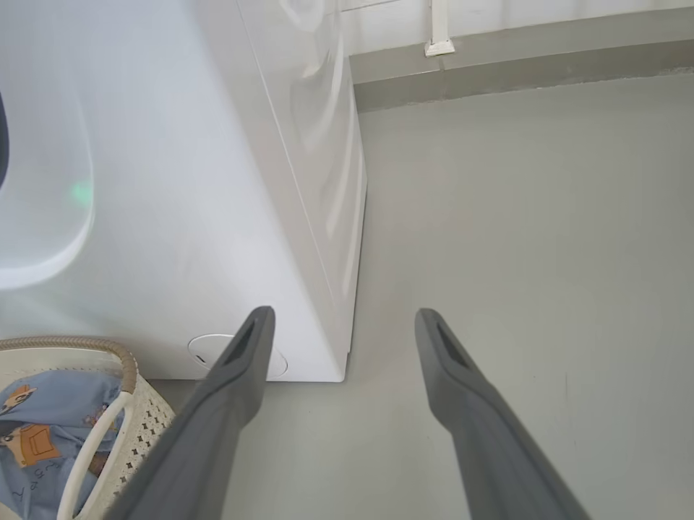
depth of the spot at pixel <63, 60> 6 inches
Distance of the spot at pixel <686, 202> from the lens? 19 inches
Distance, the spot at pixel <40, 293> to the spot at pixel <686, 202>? 31 inches
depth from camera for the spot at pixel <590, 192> 21 inches
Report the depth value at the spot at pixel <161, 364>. 16 inches
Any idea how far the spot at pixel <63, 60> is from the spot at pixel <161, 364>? 13 inches
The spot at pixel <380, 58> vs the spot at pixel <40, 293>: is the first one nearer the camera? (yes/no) no
